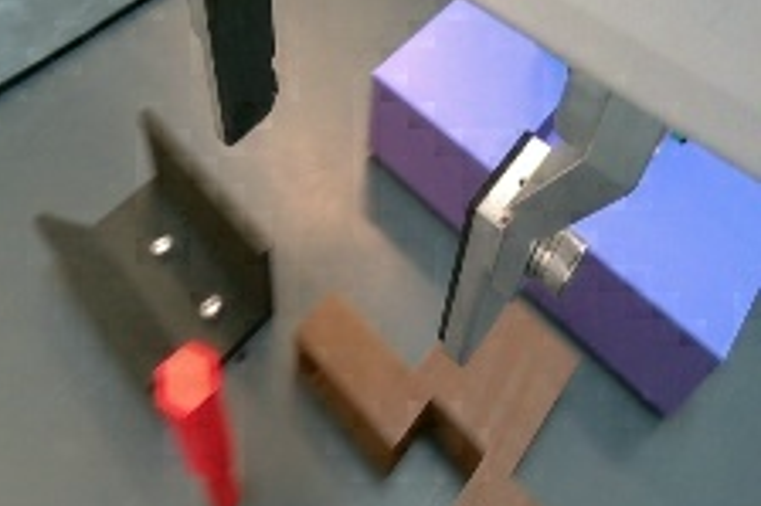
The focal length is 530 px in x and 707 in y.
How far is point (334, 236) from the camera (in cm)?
35.7
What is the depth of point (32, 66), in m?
0.422
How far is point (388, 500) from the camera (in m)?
0.281
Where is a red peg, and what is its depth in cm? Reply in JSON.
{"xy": [188, 385], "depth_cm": 19.7}
